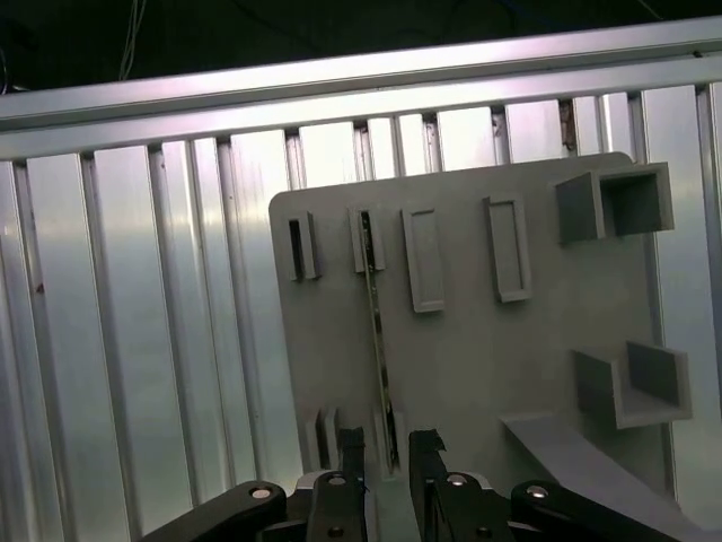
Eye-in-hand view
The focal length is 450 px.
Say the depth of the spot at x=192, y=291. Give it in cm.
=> Around 26.0 centimeters
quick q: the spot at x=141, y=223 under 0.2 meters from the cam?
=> No
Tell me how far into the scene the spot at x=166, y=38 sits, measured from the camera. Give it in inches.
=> Around 42.3 inches
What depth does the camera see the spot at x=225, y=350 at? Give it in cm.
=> Around 26.1 centimeters
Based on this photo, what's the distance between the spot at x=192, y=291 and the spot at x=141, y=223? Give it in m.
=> Around 0.050 meters
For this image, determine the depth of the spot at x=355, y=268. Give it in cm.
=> Around 23.3 centimeters
